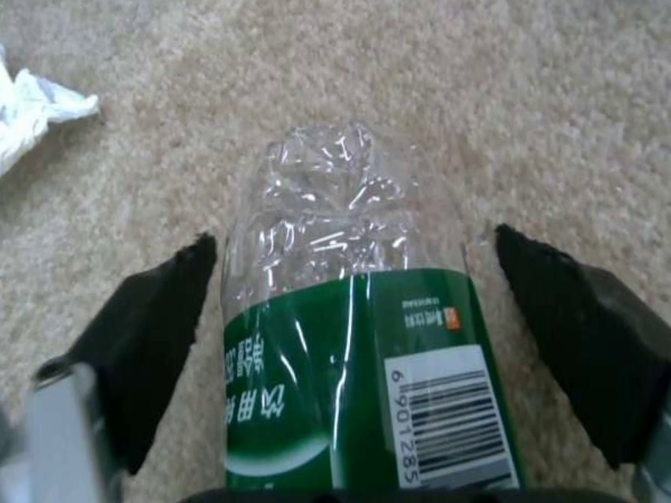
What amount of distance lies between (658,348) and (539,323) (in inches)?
1.29

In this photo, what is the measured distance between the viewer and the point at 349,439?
0.278ft

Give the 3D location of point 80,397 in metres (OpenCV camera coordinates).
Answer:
(-0.047, 0.020, 0.065)

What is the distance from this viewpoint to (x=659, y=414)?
0.07 metres

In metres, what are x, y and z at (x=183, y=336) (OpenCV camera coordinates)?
(-0.043, 0.018, 0.102)

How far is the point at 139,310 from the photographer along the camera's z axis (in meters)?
0.08

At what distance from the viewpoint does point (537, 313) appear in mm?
106

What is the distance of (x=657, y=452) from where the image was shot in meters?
0.07

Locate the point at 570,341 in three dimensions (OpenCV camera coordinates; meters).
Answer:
(0.060, 0.017, 0.093)

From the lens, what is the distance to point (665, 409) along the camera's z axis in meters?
0.07

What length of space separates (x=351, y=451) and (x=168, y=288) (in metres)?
0.06

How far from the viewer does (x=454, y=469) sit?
85 millimetres

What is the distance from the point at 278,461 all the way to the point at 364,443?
22mm

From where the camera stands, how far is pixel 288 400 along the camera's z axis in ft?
0.29

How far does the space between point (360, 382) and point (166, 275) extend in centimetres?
5.6

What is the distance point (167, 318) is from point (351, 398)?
50mm

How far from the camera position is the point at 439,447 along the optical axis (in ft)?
0.28
